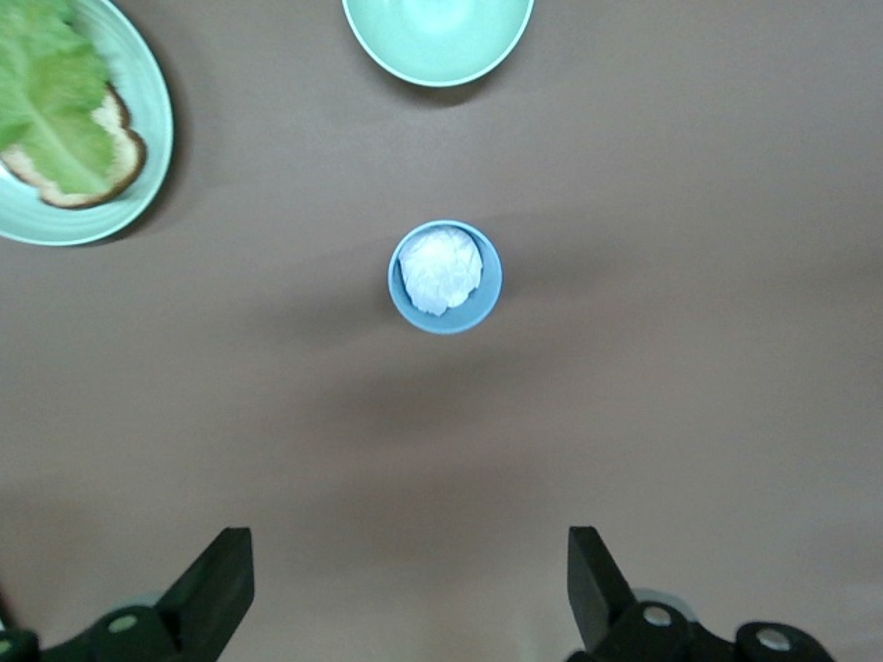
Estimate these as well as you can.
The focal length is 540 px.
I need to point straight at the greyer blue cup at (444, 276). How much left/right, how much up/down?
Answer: 0.9 centimetres right and 8.7 centimetres up to line up with the greyer blue cup at (444, 276).
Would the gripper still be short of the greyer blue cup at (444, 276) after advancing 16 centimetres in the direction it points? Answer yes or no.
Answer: Yes.
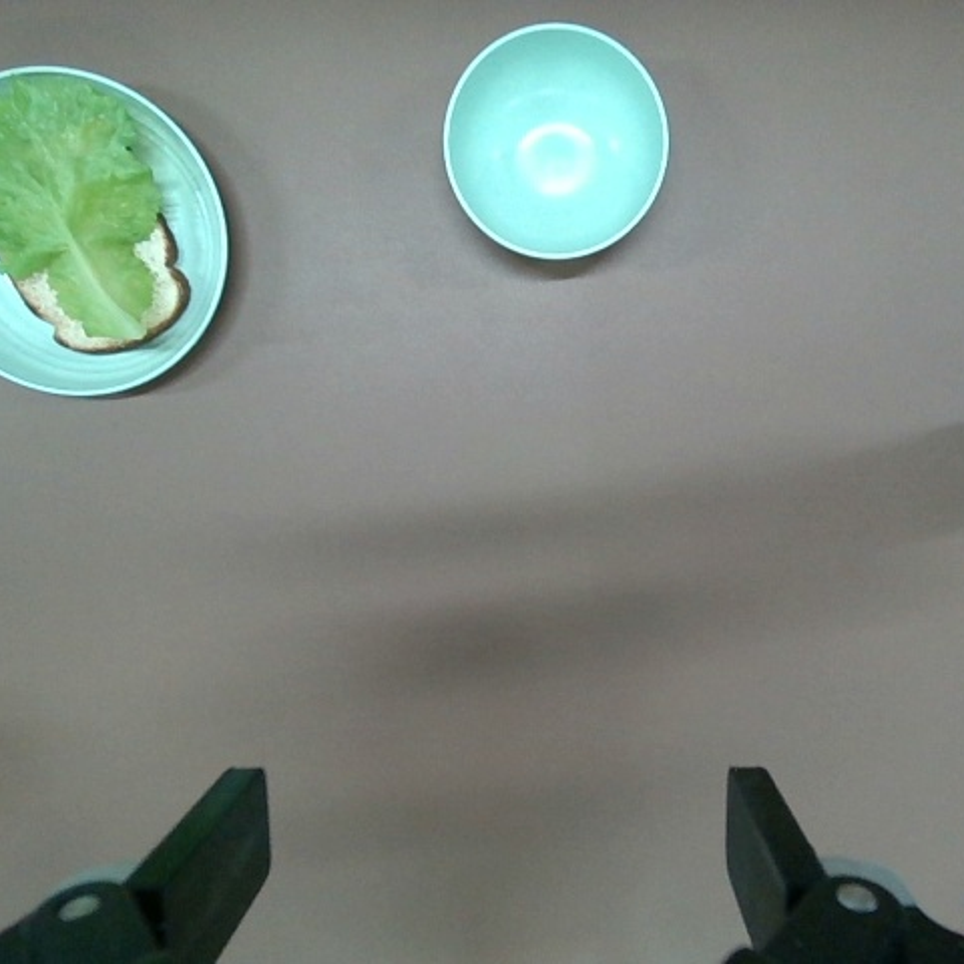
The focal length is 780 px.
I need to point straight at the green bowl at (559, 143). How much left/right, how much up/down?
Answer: 1.7 centimetres right and 25.7 centimetres up to line up with the green bowl at (559, 143).
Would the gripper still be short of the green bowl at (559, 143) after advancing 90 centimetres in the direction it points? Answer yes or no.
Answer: No.
